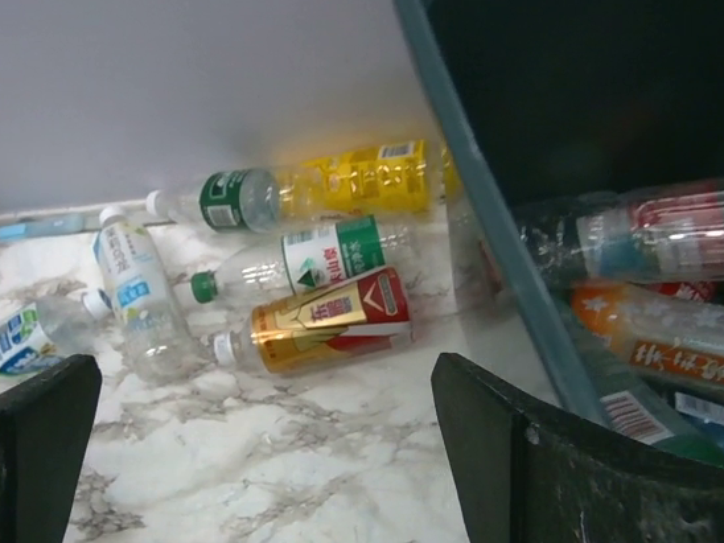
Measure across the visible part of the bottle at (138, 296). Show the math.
Real span: about 6.1 cm
Opposite edges: (111, 309), (166, 283)
Span in pixels = sqrt((166 - 111)^2 + (309 - 283)^2) = 61 px
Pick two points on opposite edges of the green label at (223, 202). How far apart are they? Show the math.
Real span: about 5.8 cm
Opposite edges: (223, 230), (225, 172)
Span in pixels = sqrt((225 - 223)^2 + (230 - 172)^2) = 58 px
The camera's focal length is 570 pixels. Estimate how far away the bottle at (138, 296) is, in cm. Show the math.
Depth = focal length * real span / span in pixels = 570 * 6.1 / 61 = 57.0 cm
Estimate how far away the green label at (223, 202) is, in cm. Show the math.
Depth = focal length * real span / span in pixels = 570 * 5.8 / 58 = 57.0 cm
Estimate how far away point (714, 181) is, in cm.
33.6
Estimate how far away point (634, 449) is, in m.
0.084
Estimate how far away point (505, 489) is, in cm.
10.3
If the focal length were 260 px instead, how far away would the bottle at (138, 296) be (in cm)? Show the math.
Depth = focal length * real span / span in pixels = 260 * 6.1 / 61 = 26.0 cm
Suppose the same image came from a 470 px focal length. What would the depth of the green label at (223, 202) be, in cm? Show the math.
Depth = focal length * real span / span in pixels = 470 * 5.8 / 58 = 47.0 cm
